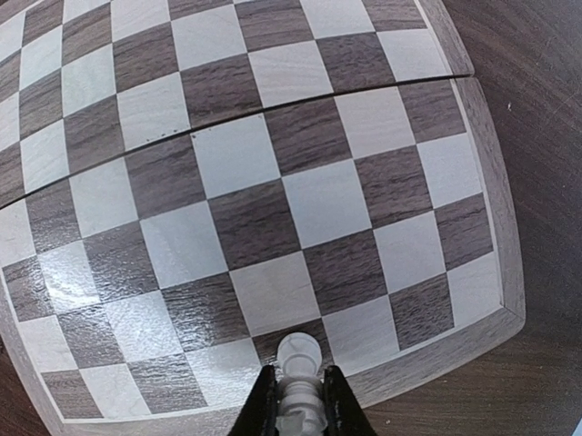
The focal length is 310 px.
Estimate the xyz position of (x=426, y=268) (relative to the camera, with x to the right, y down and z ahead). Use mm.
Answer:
(59, 24, 128)

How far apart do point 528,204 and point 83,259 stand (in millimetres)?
252

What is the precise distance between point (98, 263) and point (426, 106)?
0.531 ft

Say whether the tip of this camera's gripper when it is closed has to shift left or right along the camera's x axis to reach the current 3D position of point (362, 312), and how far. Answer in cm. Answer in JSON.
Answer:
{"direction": "right", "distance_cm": 2.7}

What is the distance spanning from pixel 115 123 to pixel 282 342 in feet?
0.387

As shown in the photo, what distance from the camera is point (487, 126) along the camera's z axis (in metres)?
0.131

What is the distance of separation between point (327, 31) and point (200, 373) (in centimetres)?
16.3

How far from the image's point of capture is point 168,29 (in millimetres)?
116

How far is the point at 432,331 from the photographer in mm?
129

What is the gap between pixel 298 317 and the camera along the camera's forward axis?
12.3 centimetres

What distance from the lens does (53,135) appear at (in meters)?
0.111

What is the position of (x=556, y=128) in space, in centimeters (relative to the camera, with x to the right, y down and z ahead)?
(19.5, -6.5, 16.6)

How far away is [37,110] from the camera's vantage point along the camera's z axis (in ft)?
0.360

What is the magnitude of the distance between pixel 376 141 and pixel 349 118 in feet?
0.049

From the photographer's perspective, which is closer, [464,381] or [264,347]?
[264,347]

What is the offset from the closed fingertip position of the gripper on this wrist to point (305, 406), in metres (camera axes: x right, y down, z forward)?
(0.001, -0.001, -0.016)

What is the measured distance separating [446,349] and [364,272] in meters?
0.063

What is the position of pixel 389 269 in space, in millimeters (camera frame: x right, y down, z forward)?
(40, 23, 126)

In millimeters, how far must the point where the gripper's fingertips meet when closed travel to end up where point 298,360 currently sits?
15

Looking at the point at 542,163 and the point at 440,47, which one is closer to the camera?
the point at 440,47

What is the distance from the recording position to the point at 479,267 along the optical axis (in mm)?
131

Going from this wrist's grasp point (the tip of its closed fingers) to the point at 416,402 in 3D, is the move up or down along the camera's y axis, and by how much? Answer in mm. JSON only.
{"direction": "down", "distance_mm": 60}

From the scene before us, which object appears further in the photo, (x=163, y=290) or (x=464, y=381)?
(x=464, y=381)

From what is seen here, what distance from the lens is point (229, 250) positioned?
0.120 m

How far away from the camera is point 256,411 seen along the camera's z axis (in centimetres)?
6.5
